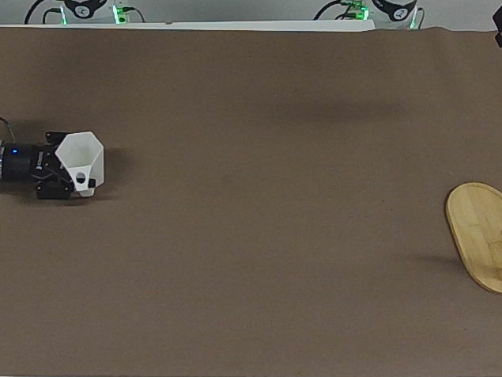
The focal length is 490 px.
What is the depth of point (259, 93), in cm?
112.8
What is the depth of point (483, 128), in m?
1.072
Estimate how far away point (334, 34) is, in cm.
124.4
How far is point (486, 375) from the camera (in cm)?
78.8
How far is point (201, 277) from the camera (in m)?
0.874
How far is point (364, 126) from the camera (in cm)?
107.7
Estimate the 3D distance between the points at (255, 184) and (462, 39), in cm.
67.5
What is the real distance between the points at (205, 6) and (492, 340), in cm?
153.7
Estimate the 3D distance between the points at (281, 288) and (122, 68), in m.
0.629
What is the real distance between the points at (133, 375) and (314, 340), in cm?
30.1
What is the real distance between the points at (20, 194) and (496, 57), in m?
1.143
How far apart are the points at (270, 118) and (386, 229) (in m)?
0.337
